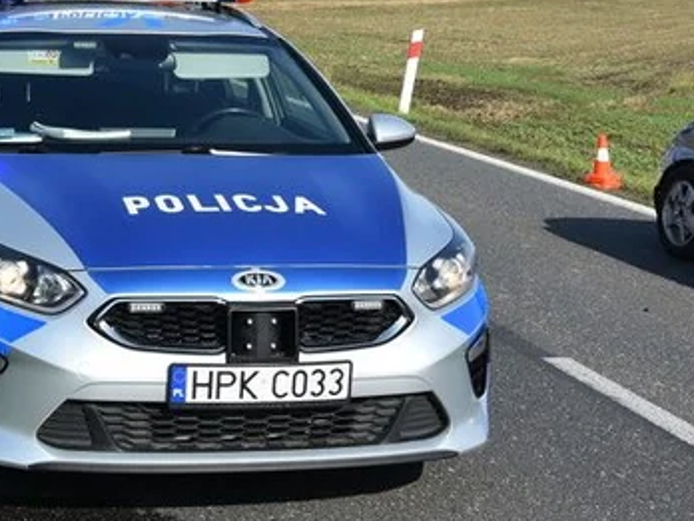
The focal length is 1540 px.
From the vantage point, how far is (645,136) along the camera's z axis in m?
19.4

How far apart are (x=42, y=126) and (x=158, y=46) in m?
0.76

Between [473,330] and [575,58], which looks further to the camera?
[575,58]

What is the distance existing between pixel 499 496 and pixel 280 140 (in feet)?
5.25

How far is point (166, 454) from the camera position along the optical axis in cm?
456

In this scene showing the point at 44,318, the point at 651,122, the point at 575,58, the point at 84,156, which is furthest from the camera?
the point at 575,58

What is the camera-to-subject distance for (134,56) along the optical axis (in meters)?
6.27

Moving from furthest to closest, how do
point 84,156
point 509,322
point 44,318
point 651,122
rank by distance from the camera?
1. point 651,122
2. point 509,322
3. point 84,156
4. point 44,318

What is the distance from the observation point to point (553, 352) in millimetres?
7207

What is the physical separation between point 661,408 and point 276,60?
2.09 m

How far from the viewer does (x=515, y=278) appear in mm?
8870

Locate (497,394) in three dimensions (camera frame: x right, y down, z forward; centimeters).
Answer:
(59, 53, 641)

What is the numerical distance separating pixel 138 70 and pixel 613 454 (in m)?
2.34

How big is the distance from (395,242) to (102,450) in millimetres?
1151

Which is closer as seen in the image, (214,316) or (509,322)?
(214,316)

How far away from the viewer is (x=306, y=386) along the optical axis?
459 cm

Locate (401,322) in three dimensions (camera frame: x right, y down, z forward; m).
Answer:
(0.16, 0.18, 4.79)

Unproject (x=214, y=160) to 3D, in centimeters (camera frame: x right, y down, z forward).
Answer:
(-48, -36, 555)

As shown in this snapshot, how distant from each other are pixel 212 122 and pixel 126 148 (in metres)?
0.47

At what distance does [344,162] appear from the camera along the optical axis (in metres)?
5.68

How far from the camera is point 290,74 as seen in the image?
21.2 feet

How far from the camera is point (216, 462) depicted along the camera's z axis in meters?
4.58

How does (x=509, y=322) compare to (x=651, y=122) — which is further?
(x=651, y=122)
